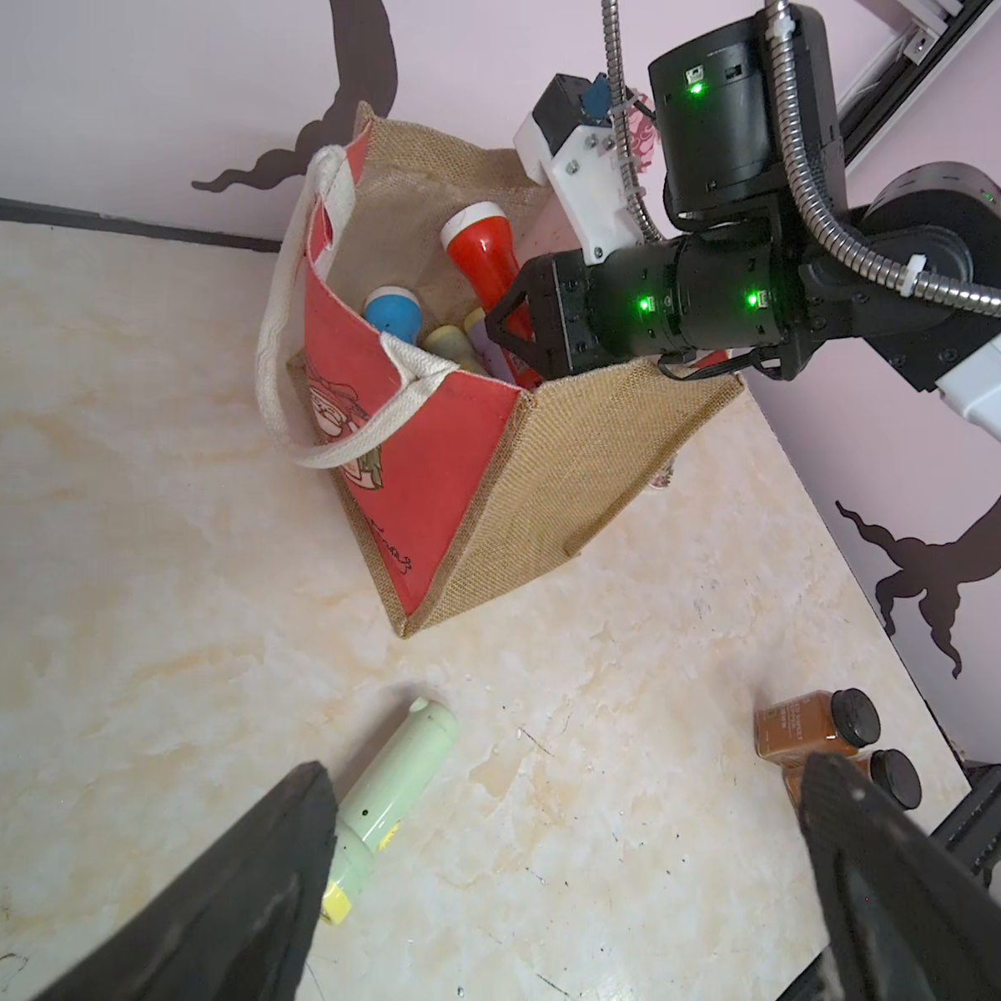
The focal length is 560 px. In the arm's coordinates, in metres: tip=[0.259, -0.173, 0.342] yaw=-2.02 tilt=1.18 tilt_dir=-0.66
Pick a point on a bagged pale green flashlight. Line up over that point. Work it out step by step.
Bagged pale green flashlight: pixel (387, 790)
Spot straight below the gripper: (312, 899)
Gap right in the image: about 0.025 m
Gap up in the image: about 0.050 m
Image right, in the arm's axes = (cos(yaw), sin(yaw)) = (cos(-2.02), sin(-2.02)) = (-0.434, -0.901)
Image up, in the arm's axes = (-sin(yaw), cos(yaw)) = (0.901, -0.434)
Move = gap right * image right + gap up * image up = 0.025 * (-0.434, -0.901) + 0.050 * (0.901, -0.434) = (0.034, -0.044) m
Goal = tip + move = (0.259, -0.173) + (0.034, -0.044) = (0.293, -0.217) m
Length of the move = sqrt(0.034^2 + (-0.044)^2) = 0.056 m
Already lined up (within 0.02 m)? 0.056 >= 0.02, so no
